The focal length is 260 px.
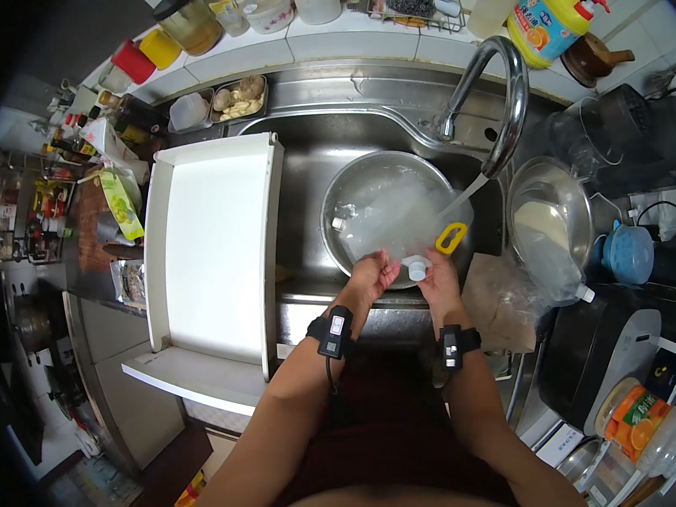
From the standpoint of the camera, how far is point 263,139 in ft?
1.38

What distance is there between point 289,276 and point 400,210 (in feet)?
1.15

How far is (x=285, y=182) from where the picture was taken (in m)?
0.71

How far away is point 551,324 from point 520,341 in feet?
0.30

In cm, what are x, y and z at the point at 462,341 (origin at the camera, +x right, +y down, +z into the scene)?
(18.1, 13.0, 33.5)

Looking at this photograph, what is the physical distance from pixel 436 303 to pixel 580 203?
404 mm

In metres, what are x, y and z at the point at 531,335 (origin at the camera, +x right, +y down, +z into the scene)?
(0.408, 0.176, 0.422)

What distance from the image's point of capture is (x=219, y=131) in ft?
1.69

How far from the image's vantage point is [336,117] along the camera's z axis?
1.677 ft

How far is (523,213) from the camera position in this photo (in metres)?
0.43

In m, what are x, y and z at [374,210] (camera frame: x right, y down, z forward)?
(0.080, -0.097, 0.578)

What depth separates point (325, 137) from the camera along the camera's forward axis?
639 mm

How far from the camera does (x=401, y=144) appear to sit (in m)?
0.58

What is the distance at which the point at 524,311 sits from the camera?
0.42 meters

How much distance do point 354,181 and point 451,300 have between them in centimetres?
36.0

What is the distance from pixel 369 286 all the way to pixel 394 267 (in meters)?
0.08

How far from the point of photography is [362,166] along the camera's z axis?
580mm
